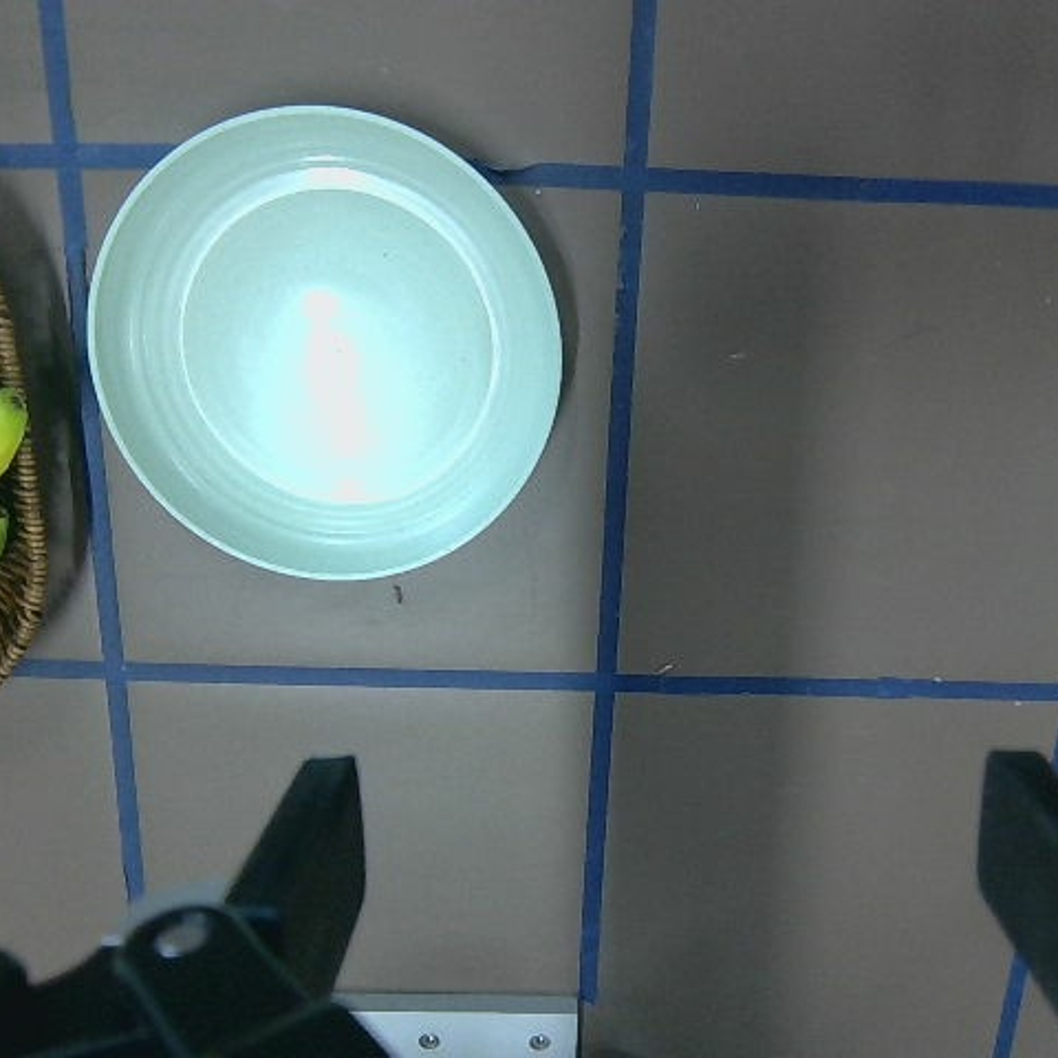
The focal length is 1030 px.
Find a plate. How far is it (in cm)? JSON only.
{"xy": [325, 347], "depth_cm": 44.8}
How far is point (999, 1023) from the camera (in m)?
0.58
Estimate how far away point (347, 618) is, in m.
0.49
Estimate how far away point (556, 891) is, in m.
0.54
